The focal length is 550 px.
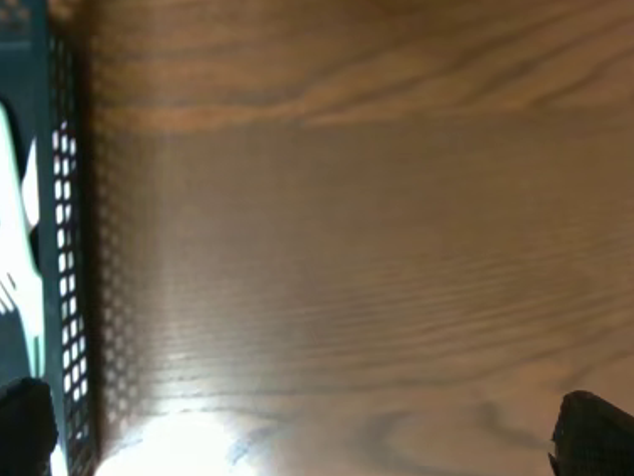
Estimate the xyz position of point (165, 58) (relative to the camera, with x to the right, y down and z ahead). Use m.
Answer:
(-0.092, -0.109, 0.324)

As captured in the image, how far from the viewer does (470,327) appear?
1.130 ft

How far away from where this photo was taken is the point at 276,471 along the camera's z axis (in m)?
0.34

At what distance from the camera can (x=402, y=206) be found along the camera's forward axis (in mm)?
338

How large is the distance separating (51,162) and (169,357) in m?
0.14

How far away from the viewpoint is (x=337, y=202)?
1.098 ft

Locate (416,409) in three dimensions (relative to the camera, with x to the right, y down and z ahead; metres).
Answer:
(0.061, 0.107, 0.344)

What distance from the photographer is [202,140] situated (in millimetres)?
327

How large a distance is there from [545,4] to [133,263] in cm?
30.0

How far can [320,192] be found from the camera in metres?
0.33

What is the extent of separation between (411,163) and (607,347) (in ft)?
0.56

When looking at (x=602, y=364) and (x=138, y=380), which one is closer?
(x=138, y=380)

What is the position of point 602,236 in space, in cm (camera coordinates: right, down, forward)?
(18.0, -0.1, 34.9)

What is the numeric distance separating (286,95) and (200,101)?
5.2cm

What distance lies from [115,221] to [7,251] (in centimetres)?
6.3

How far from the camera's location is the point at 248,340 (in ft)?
1.09

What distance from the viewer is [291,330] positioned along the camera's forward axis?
0.34 m

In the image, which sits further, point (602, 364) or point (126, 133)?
point (602, 364)

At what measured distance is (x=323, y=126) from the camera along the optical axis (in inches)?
13.10

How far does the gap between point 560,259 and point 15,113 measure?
0.34 metres
